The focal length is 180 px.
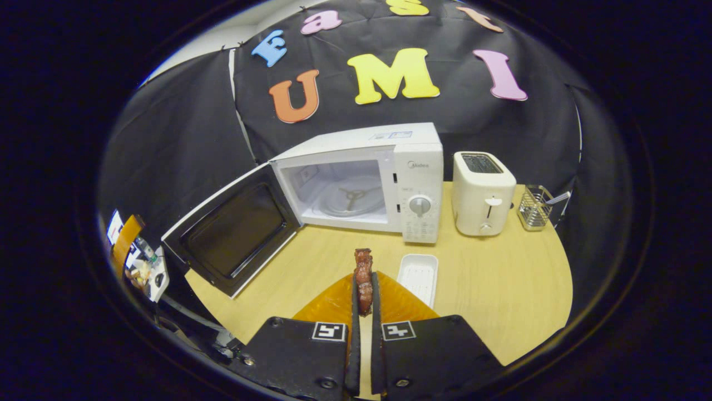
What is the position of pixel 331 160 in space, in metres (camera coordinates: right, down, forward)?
(-0.056, -0.107, 0.373)

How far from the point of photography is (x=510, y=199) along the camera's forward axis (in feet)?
0.916

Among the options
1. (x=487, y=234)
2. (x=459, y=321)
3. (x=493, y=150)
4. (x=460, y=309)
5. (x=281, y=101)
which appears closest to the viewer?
(x=459, y=321)

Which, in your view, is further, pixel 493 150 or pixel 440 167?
pixel 493 150

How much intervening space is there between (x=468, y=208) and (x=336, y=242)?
1.143 ft

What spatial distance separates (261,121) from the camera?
77.6cm

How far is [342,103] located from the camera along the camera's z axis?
652mm

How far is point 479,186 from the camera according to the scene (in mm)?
299

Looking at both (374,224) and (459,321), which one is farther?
(374,224)

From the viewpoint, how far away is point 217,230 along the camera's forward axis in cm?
31.9

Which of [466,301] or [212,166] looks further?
[212,166]

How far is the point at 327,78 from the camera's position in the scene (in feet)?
1.914

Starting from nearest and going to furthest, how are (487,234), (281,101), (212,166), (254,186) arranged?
(487,234)
(254,186)
(281,101)
(212,166)

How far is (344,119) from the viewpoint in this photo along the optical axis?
2.285 ft

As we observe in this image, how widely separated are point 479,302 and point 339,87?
0.915 m

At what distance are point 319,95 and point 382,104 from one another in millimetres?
291

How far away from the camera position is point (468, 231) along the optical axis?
0.368 meters

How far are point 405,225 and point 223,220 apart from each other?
1.398ft

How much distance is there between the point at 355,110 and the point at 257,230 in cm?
63.8

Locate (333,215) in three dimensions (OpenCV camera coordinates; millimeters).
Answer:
(-71, 37, 514)

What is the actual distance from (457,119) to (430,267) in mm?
613

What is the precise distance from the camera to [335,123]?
2.355 ft

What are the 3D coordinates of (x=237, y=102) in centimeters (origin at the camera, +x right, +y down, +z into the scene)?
(-73.6, -70.1, 71.9)
